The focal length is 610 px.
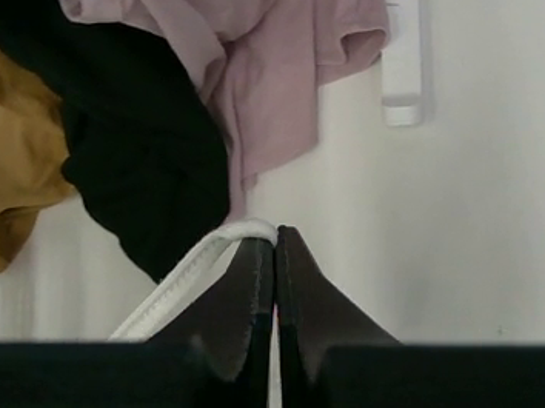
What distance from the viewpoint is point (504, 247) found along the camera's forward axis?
0.415m

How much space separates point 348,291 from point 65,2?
0.272 metres

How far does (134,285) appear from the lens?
0.492 meters

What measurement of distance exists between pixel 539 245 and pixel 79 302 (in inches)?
14.07

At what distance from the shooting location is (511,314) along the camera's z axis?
1.331ft

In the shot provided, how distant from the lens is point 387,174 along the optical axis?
44.9 centimetres

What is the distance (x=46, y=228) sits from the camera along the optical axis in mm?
528

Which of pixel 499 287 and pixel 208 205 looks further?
pixel 208 205

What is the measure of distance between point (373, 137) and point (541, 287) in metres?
0.157

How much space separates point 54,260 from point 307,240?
0.222 meters

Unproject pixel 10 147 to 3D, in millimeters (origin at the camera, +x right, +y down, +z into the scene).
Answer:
(-226, -49, 518)

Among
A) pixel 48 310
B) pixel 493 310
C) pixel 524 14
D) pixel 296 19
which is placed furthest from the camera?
pixel 48 310

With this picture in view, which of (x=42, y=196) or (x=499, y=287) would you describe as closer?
(x=499, y=287)

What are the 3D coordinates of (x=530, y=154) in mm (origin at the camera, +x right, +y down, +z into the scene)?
(183, -35, 422)

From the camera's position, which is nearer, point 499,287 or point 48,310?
point 499,287

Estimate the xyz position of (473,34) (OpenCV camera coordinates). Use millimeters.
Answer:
(154, -130, 450)

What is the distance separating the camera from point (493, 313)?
409mm

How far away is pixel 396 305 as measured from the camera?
0.429 meters

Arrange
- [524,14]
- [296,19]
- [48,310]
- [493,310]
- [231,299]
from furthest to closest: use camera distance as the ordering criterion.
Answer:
[48,310] > [296,19] > [524,14] > [493,310] > [231,299]

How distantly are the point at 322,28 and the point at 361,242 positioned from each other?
17.4 centimetres

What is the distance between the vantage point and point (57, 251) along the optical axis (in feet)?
1.707

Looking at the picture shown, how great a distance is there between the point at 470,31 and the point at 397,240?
0.171m

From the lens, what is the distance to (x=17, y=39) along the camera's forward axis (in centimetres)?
36.2
